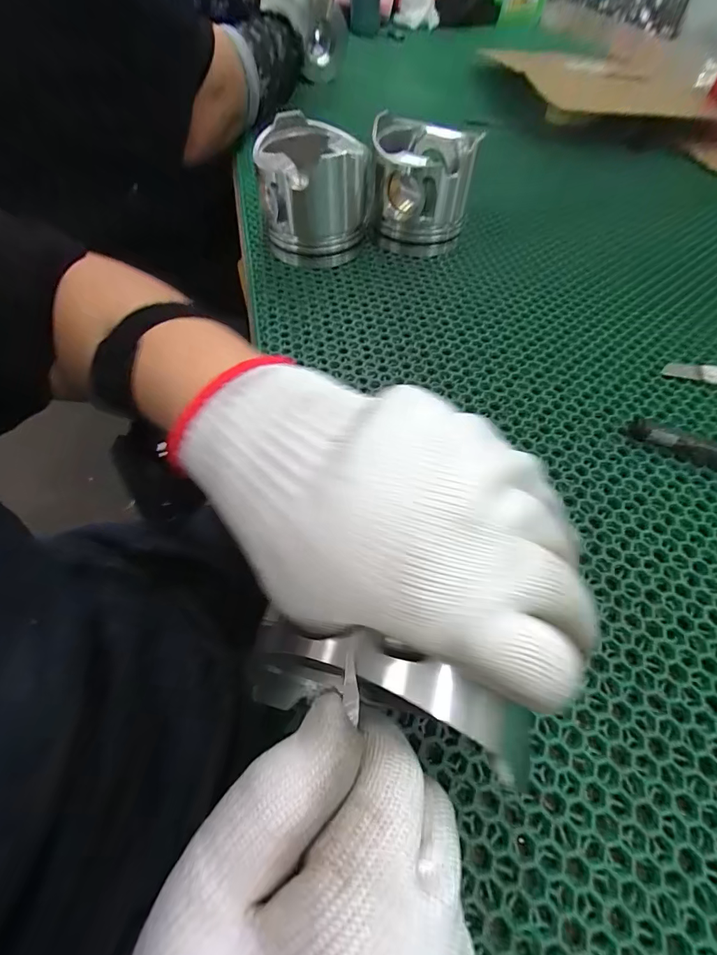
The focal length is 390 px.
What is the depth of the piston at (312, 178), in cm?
41.0
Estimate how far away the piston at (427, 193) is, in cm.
42.5
